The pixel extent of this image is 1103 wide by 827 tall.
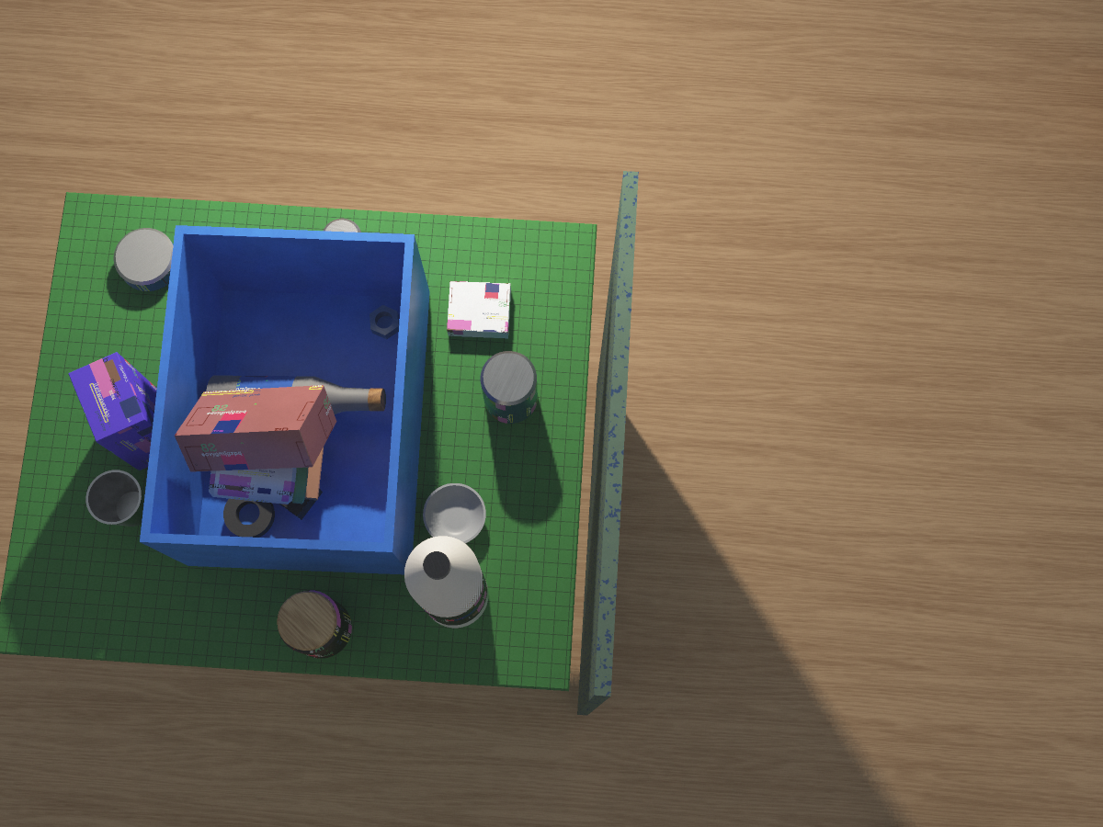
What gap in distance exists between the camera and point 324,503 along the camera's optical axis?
1.833 meters

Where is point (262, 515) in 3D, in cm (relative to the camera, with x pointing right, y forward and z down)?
(-38.7, 181.0, 13.6)

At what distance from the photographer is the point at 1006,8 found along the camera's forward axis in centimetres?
303.4

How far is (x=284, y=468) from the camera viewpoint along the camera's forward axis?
5.401ft

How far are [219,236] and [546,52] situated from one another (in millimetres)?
1488

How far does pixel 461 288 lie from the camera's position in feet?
6.169

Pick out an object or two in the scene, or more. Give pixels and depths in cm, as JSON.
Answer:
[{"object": "nut", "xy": [380, 314], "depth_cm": 188.4}, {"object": "jar", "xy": [261, 484], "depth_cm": 170.6}]

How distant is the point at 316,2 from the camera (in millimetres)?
3037

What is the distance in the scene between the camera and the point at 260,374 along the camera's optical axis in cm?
187.6

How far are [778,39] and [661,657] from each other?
1.389 m

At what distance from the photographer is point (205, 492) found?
6.026 feet

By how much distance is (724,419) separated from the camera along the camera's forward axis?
2.808m

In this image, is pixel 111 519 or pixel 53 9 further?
pixel 53 9

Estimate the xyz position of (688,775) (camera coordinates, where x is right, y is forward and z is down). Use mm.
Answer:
(268, 2639, 705)

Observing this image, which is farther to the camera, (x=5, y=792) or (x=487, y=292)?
(x=5, y=792)

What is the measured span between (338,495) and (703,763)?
45.29 inches

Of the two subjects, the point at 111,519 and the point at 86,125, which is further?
the point at 86,125

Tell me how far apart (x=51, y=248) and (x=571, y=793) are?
158.0 centimetres
